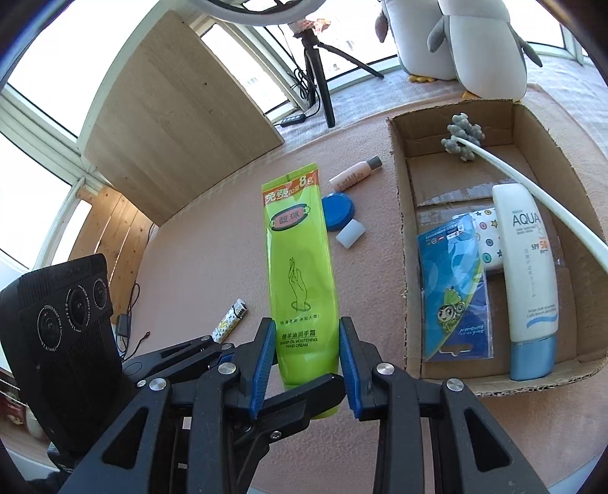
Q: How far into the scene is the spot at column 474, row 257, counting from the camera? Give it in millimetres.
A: 139 mm
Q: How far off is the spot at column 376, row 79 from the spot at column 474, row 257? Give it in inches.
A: 18.1 in
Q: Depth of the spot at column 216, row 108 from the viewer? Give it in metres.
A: 0.374 m
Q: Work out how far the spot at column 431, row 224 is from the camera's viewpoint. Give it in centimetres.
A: 20.3 cm
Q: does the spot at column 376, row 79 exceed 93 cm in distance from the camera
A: No
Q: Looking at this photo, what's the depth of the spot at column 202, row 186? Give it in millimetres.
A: 548 mm
